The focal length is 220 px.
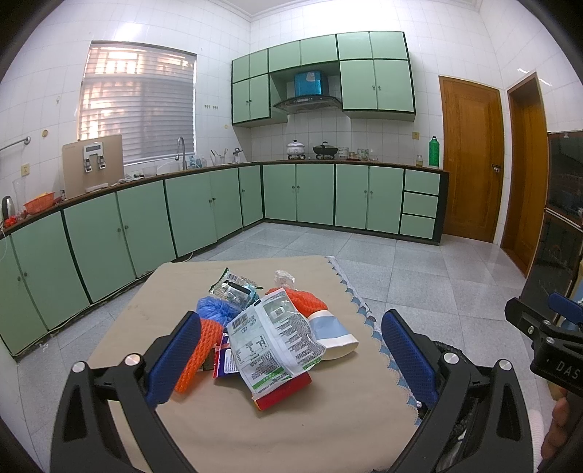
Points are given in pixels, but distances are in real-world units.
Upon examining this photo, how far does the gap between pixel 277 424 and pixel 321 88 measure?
2868 mm

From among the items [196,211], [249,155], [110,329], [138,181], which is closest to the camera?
[110,329]

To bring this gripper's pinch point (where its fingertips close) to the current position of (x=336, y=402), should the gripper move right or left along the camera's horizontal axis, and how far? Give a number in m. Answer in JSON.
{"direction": "right", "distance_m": 0.060}

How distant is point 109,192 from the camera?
1.10 m

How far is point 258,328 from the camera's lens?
11.96 inches

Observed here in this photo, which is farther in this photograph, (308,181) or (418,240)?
(308,181)

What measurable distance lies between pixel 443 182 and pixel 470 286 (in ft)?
3.40

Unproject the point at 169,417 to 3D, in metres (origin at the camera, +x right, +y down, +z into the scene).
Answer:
(-0.167, 0.233, 0.202)

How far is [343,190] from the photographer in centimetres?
223.9

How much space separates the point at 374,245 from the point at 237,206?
146.8 cm

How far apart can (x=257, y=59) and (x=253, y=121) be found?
2.982 feet

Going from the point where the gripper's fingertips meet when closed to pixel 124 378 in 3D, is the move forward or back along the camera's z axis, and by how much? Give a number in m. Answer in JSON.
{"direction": "back", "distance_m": 0.079}

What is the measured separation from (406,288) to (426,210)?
1013 mm

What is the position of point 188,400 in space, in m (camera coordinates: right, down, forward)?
(-0.147, 0.218, 0.237)

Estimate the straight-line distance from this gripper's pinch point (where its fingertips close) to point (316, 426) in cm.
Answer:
20.5

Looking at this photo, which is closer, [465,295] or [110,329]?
[110,329]

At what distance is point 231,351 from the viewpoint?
295 millimetres

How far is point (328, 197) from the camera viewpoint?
7.686 ft

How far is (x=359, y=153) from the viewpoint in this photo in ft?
6.99

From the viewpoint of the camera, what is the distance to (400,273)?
59.52 inches

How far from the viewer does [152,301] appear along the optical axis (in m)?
0.46

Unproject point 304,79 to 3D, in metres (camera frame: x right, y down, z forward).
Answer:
(0.153, -2.034, 2.129)

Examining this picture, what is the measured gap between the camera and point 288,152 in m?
2.56

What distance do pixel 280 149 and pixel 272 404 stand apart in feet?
10.21

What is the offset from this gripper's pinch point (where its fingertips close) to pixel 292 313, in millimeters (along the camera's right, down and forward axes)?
(2, 60, 182)

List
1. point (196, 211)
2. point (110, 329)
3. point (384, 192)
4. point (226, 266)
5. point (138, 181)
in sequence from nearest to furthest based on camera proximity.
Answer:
point (110, 329), point (226, 266), point (138, 181), point (196, 211), point (384, 192)

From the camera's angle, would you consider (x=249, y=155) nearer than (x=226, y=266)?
No
